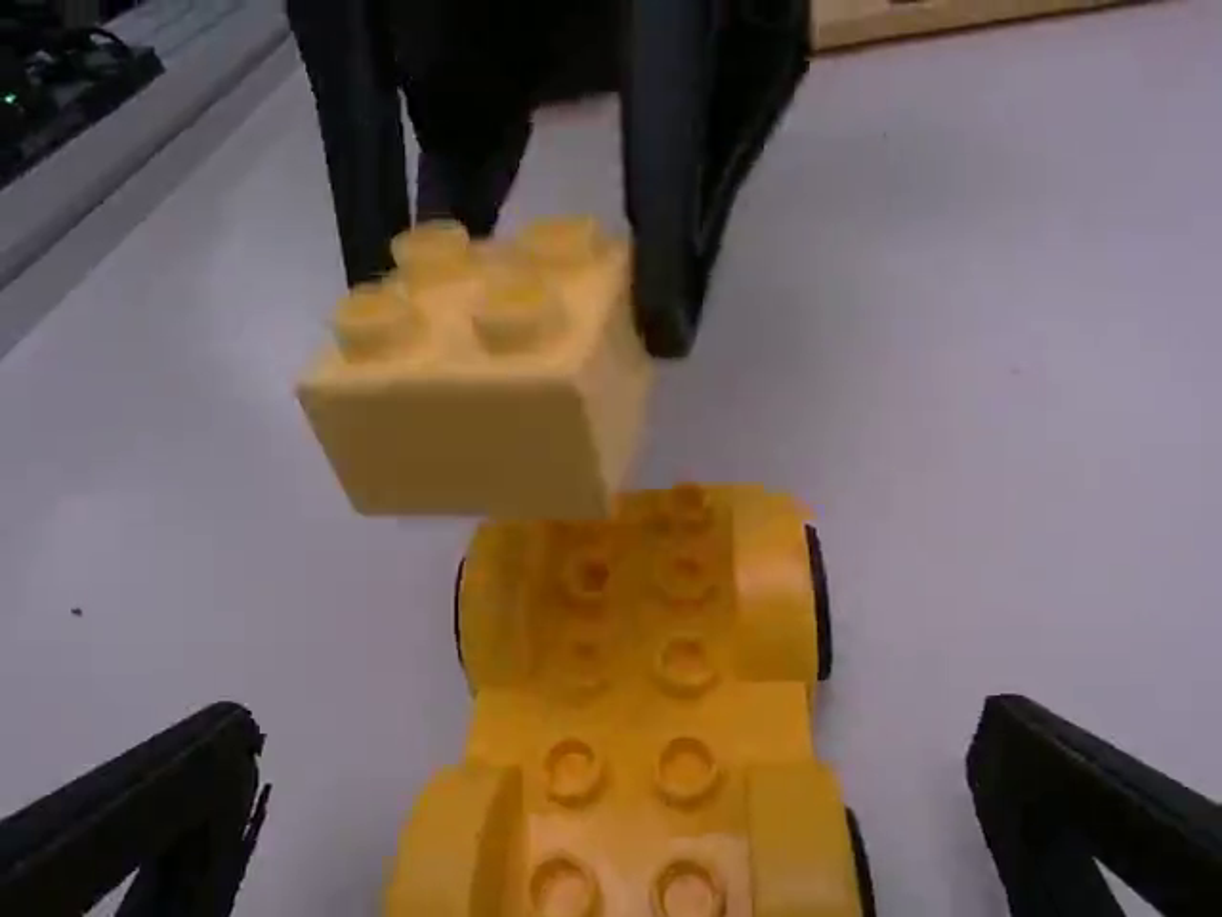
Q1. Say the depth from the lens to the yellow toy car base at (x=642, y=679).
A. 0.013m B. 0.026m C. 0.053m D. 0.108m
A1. D

